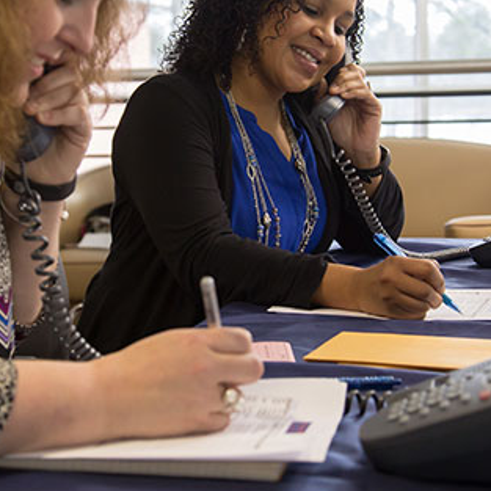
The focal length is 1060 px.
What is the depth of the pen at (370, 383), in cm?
110.4
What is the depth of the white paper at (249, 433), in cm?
91.3
